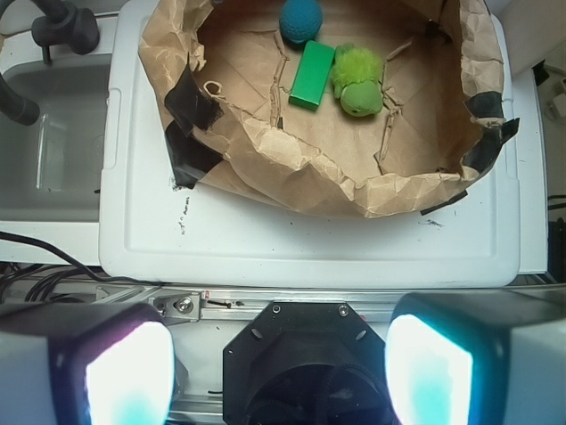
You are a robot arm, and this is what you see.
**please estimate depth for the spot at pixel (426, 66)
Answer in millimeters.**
approx. 299 millimeters

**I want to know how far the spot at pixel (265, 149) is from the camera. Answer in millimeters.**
approx. 193 millimeters

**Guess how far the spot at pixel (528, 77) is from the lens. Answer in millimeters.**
approx. 318 millimeters

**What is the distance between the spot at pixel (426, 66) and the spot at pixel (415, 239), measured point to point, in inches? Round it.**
approx. 7 inches

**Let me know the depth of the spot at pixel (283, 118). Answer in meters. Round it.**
approx. 0.30 meters

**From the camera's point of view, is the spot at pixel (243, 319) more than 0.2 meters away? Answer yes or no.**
yes

